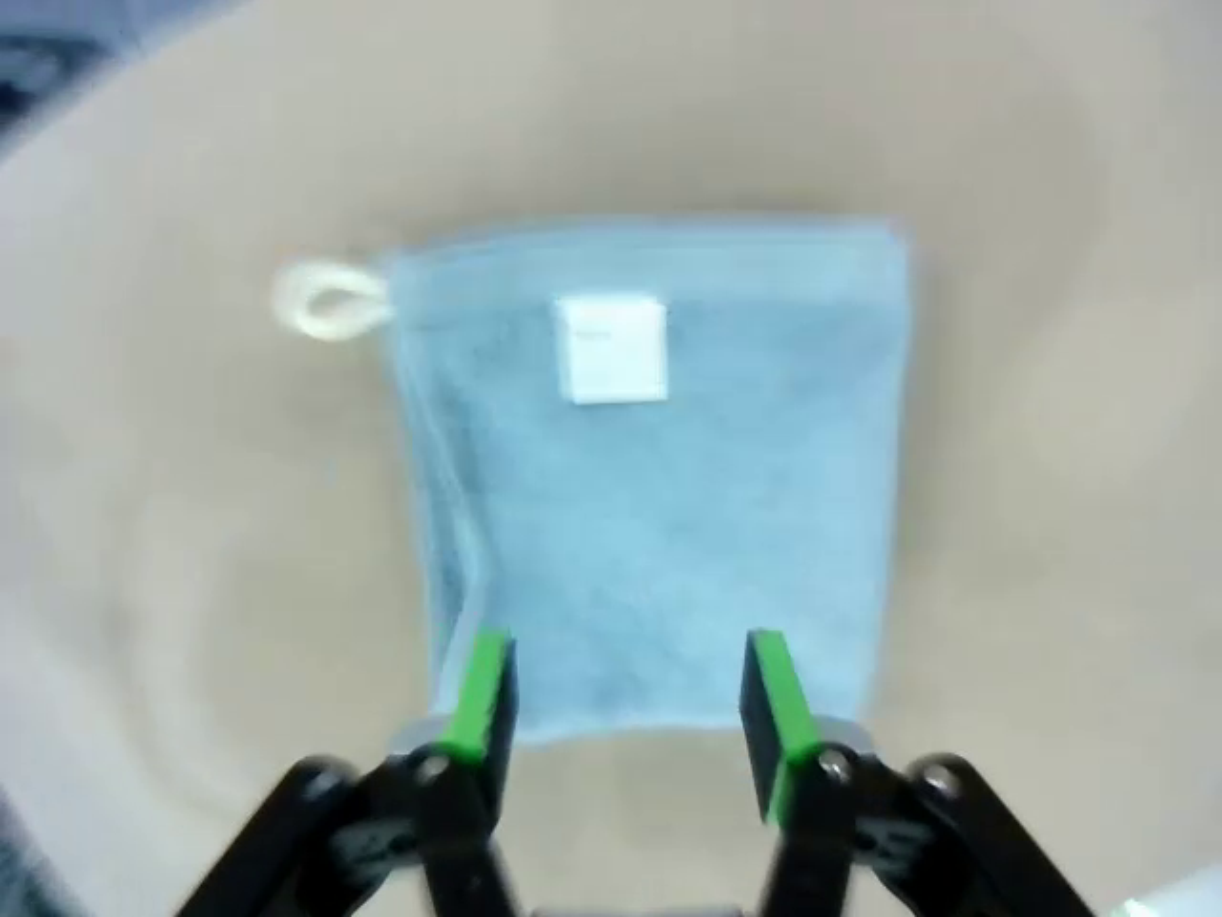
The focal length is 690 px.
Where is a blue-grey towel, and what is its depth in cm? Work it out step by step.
Pixel: (625, 535)
Opposite edges: (415, 492), (897, 455)
Size in pixels = sqrt((897 - 415)^2 + (492 - 455)^2) = 483 px
True size ≈ 17.0 cm
Depth = focal length * true size / size in pixels = 690 * 17.0 / 483 = 24.3 cm
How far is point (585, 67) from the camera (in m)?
0.21
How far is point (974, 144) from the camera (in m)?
0.20
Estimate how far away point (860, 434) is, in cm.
22.3
